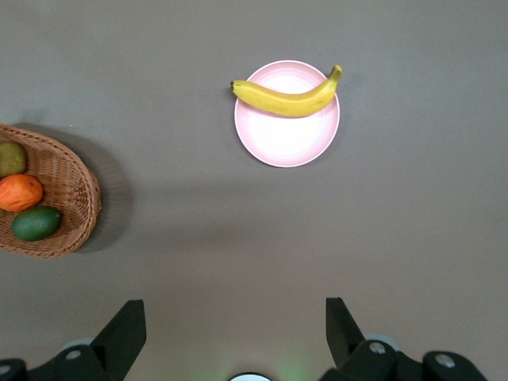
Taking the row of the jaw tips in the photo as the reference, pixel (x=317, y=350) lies below it.
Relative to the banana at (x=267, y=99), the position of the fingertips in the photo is lower.
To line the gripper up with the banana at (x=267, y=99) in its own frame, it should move 1.4 inches to the right and 7.0 inches up.
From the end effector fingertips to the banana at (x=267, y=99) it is 17.6 inches.
